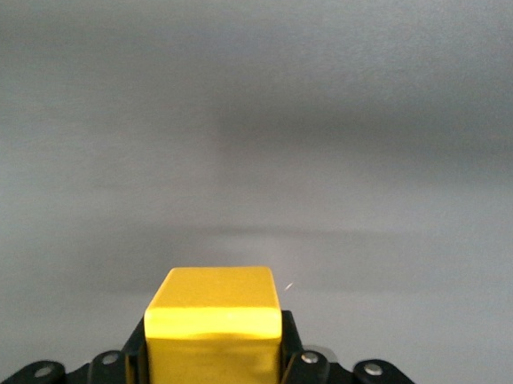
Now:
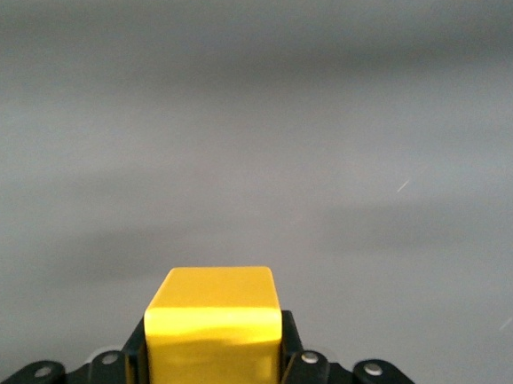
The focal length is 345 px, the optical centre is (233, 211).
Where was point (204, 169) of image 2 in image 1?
[33, 244]
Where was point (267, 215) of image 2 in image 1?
[114, 308]
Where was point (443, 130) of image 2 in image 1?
[338, 229]
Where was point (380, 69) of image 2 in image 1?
[258, 146]
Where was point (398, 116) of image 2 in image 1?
[280, 206]
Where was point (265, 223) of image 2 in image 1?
[112, 317]
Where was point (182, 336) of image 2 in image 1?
moved
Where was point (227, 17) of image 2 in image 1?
[60, 59]
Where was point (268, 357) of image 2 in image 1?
moved
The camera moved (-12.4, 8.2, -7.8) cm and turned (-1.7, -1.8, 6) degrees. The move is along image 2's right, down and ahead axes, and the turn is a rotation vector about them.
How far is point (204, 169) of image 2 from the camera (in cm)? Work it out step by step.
Match in image 1: (33, 244)
Lens distortion: small
Corrected for the turn = (33, 244) rotated by (1.7, 1.8, -6) degrees = (52, 253)
Parallax in x = 52 - 204 = -152 px
Pixels from centre = 52 - 233 = -181 px
Depth = (focal length * move right - pixels from centre * move ahead) / parallax = (345 * (-12.4) - (-181) * (-7.8)) / (-152) = (-4278 - 1411.8) / (-152) = -5689.8 / (-152) = 37.4 cm
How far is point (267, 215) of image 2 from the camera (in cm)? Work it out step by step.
Match in image 1: (114, 308)
Lens distortion: small
Corrected for the turn = (114, 308) rotated by (1.7, 1.8, -6) degrees = (137, 307)
Parallax in x = 137 - 267 = -130 px
Pixels from centre = 137 - 233 = -96 px
Depth = (focal length * move right - pixels from centre * move ahead) / parallax = (345 * (-12.4) - (-96) * (-7.8)) / (-130) = (-4278 - 748.8) / (-130) = -5026.8 / (-130) = 38.7 cm
